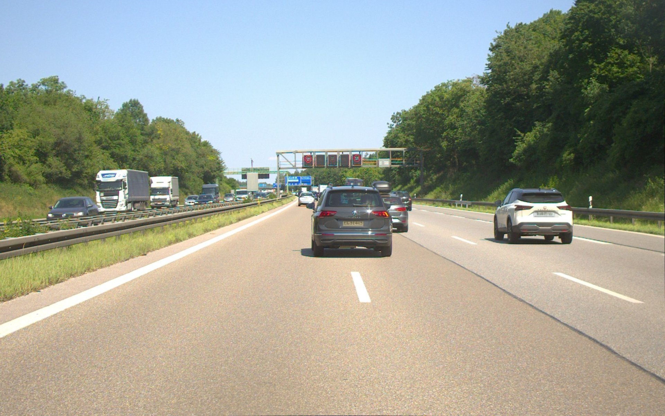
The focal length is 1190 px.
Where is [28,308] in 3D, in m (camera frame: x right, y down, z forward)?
(-3.77, 1.30, 14.82)

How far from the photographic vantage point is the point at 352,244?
25.2m

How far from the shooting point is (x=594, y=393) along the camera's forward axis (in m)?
8.90

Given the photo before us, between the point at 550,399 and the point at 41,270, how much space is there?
35.5 ft

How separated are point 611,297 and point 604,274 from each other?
4.32 metres

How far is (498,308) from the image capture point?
15.4 meters

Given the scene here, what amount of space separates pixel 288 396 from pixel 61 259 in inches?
457

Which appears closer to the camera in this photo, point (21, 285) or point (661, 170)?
point (21, 285)

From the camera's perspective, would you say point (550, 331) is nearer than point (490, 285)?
Yes

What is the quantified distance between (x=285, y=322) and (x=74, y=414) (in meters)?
5.81

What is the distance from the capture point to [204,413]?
808 cm

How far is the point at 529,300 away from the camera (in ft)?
54.5

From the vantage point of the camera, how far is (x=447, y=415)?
8.03m

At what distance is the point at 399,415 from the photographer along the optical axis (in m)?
8.05

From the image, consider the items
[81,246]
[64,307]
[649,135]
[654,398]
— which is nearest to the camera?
[654,398]

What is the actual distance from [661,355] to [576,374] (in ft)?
5.00

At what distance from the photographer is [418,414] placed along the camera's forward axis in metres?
8.05

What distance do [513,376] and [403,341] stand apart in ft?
8.07

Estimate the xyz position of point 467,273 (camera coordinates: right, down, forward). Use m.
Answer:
(2.52, 1.26, 21.77)

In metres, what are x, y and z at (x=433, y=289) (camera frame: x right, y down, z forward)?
(1.58, 1.30, 18.06)

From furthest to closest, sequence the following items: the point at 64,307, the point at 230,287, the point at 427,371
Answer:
the point at 230,287 > the point at 64,307 > the point at 427,371

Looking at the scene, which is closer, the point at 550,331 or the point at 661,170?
the point at 550,331

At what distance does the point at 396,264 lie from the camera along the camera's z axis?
24.0 metres
